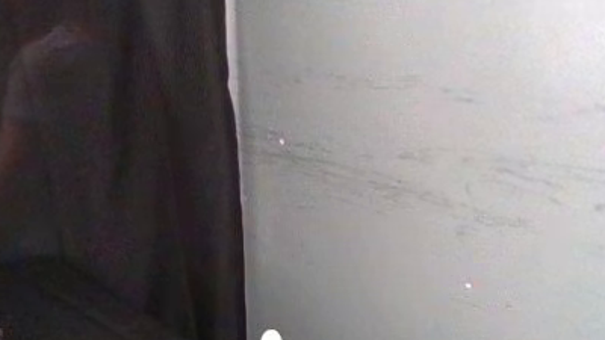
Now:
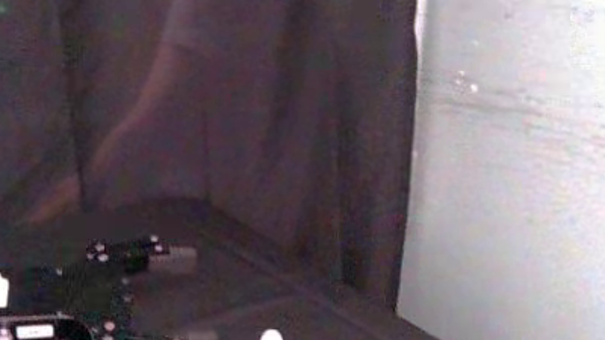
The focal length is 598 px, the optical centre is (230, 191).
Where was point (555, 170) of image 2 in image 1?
[348, 208]
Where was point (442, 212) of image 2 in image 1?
[271, 247]
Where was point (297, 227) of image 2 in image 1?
[147, 272]
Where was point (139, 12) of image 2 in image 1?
out of view
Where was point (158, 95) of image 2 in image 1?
[2, 166]
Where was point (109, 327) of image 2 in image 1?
out of view
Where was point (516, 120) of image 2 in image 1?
[315, 167]
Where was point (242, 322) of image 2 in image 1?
out of view
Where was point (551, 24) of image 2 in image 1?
[330, 89]
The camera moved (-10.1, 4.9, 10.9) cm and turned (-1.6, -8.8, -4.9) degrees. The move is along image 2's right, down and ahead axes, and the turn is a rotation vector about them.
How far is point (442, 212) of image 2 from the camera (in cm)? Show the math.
Match in image 1: (271, 247)
Lens distortion: small
With the camera's turn undone = (271, 247) rotated by (1.6, 8.8, 4.9) degrees = (360, 239)
Disparity in x = 360 − 442 = -82 px
Pixels from centre = 360 − 230 = 130 px
Depth = (focal length × move right − pixels from centre × move ahead) / disparity = (598 × (-10.1) − 130 × 10.9) / (-82) = (-6039.8 − 1417) / (-82) = -7456.8 / (-82) = 90.9 cm
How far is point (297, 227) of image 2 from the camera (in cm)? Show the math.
Match in image 1: (147, 272)
Lens distortion: small
With the camera's turn undone = (147, 272) rotated by (1.6, 8.8, 4.9) degrees = (234, 251)
Disparity in x = 234 − 297 = -63 px
Pixels from centre = 234 − 230 = 4 px
Depth = (focal length × move right − pixels from centre × move ahead) / disparity = (598 × (-10.1) − 4 × 10.9) / (-63) = (-6039.8 − 43.6) / (-63) = -6083.4 / (-63) = 96.6 cm
